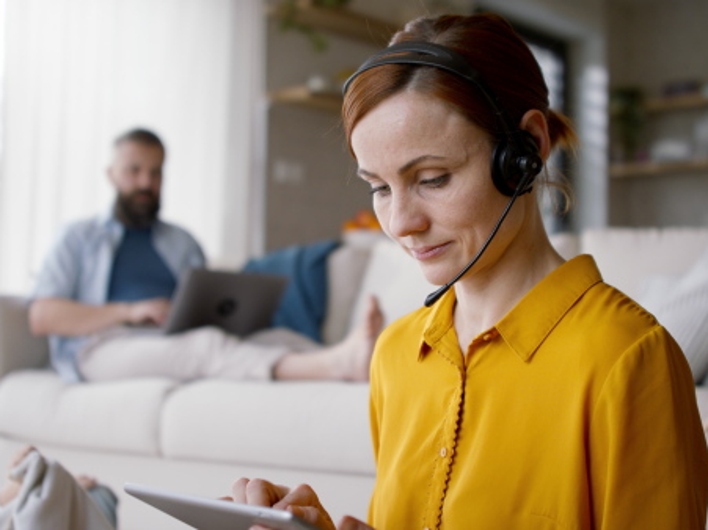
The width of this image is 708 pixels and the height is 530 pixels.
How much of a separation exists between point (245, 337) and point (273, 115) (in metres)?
2.27

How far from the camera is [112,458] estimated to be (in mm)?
2329

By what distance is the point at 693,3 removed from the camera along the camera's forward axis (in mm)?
6495

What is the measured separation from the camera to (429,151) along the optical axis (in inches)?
31.5

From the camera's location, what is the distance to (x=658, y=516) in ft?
2.35

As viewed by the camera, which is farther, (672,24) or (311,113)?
(672,24)

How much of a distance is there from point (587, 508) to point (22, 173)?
10.7ft

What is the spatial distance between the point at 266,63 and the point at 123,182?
75.4 inches

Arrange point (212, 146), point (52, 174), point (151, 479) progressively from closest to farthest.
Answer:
1. point (151, 479)
2. point (52, 174)
3. point (212, 146)

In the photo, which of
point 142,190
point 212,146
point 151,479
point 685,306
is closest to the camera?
point 685,306

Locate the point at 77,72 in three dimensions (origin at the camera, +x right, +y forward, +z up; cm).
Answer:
(-117, 381, 82)

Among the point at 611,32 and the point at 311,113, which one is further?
the point at 611,32

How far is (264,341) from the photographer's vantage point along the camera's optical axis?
2.67 metres

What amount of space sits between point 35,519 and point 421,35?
3.16 feet

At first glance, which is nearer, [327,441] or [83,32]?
[327,441]

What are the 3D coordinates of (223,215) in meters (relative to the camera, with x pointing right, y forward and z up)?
(-0.65, 4.44, 0.25)

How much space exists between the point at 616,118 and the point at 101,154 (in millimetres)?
4168

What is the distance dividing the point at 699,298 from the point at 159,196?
72.1 inches

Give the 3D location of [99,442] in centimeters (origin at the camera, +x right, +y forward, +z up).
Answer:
(-66, 233, -46)

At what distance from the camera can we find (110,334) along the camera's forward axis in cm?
270

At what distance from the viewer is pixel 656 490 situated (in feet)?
2.35

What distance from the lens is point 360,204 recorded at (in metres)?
5.15

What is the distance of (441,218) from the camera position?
824 millimetres
